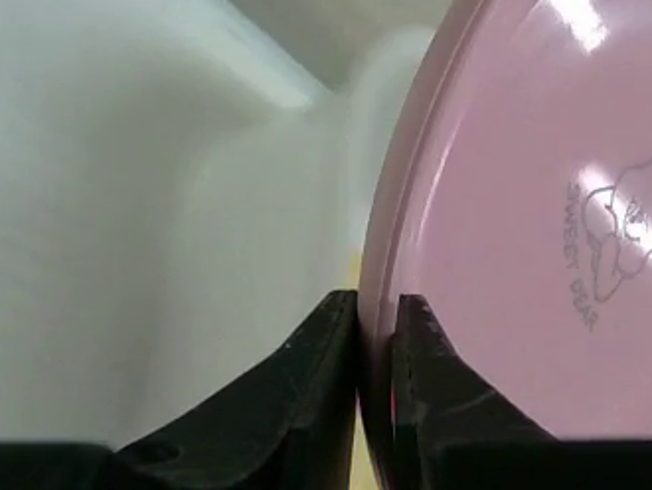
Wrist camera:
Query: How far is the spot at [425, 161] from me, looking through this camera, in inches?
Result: 4.9
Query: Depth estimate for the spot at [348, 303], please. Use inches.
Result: 5.3
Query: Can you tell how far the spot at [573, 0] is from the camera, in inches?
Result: 6.7
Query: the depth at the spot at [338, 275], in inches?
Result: 11.5
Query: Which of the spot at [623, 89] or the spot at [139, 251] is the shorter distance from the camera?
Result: spot at [623, 89]
